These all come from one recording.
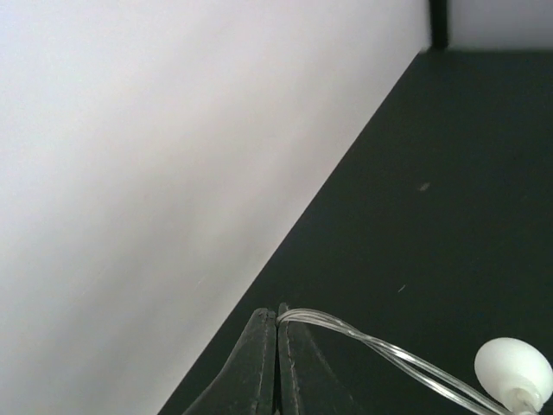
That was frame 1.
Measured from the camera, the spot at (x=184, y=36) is 307 mm away.
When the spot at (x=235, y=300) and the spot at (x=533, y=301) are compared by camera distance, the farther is the spot at (x=235, y=300).
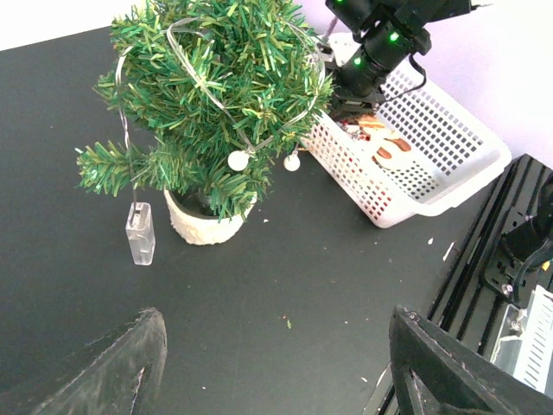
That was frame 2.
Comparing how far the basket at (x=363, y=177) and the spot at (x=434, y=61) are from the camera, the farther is the spot at (x=434, y=61).
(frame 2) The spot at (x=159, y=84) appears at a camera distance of 225 mm.
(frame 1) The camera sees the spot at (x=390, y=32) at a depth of 553 mm.
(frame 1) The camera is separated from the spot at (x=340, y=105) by 508 mm.
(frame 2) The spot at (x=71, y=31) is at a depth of 572 mm.
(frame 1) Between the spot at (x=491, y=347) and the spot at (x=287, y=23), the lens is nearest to the spot at (x=491, y=347).
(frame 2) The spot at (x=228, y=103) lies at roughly 224 mm from the camera.
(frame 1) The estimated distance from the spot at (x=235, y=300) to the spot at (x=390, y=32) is 490 mm.
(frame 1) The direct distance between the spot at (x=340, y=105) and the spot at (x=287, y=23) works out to 156 mm.
